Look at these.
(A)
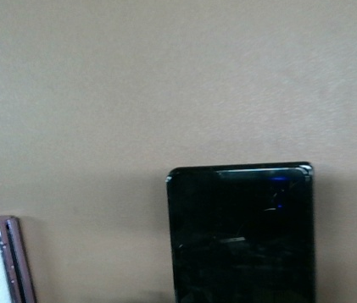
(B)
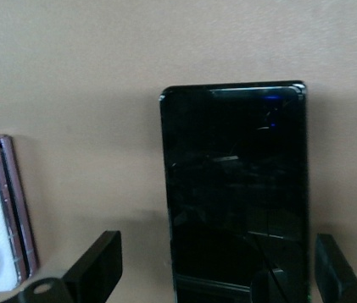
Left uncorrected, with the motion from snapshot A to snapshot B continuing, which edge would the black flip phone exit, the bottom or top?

top

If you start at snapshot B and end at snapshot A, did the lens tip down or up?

up

